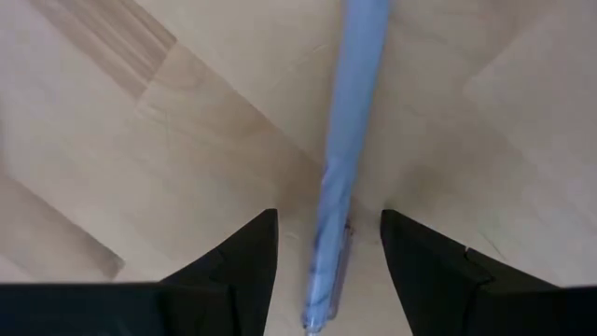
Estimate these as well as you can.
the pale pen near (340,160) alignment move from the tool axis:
0.003 metres to the right; 0.024 metres up.
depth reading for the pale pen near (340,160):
0.098 metres.
